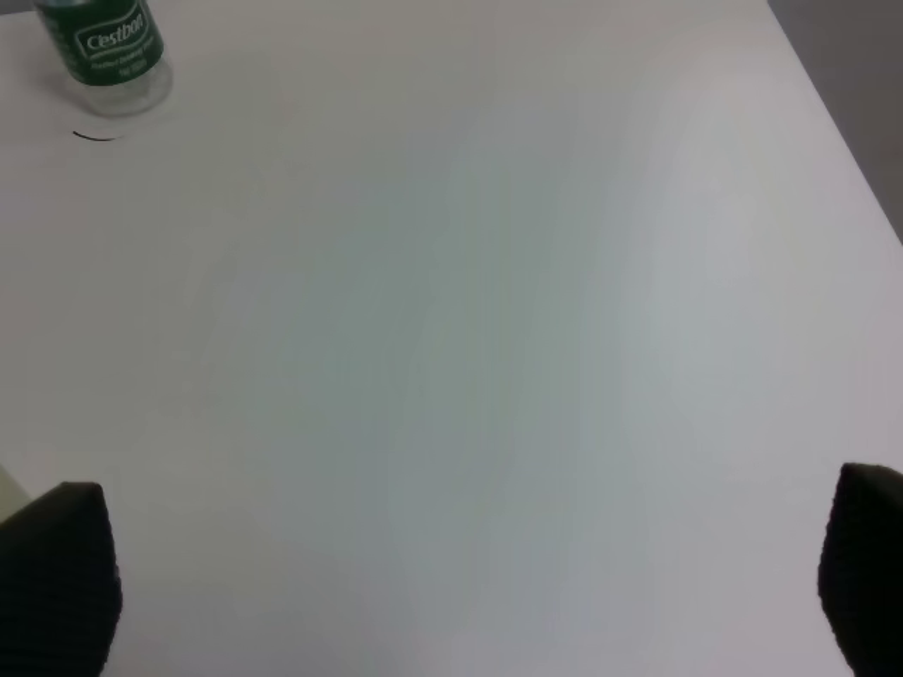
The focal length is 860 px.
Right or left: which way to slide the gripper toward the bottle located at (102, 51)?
Left, judging by the image.
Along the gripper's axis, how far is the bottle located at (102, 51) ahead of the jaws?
The bottle located at (102, 51): 0.384m.
